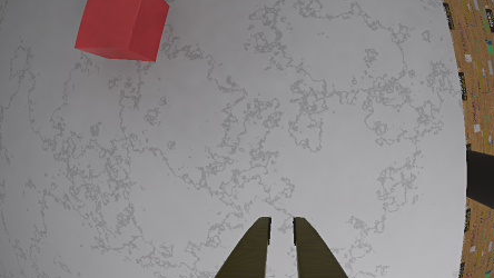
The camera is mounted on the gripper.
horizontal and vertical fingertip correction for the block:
12.4 centimeters left; 12.6 centimeters up
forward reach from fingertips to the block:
6.7 centimeters
